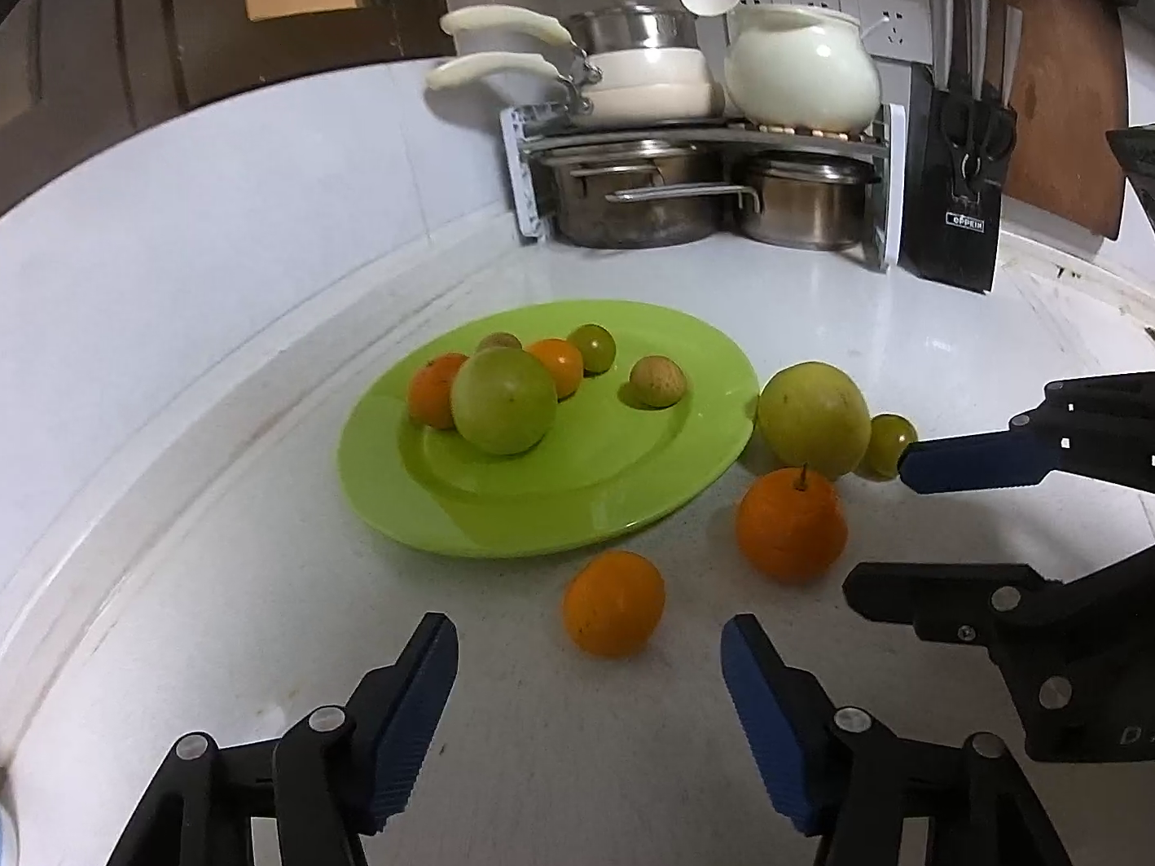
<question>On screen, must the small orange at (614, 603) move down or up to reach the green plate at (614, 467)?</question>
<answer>Up</answer>
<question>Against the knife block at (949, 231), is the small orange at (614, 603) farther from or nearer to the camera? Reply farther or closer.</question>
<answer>Closer</answer>
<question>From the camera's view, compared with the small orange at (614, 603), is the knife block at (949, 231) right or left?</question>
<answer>Right</answer>
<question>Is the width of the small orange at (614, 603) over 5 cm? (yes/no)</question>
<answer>No</answer>
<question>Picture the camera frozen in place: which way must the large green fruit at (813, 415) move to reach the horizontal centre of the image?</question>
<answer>Left</answer>
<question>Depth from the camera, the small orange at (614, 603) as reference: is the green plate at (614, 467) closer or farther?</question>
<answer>Farther</answer>
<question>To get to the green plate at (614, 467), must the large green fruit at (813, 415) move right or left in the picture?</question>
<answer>Left</answer>
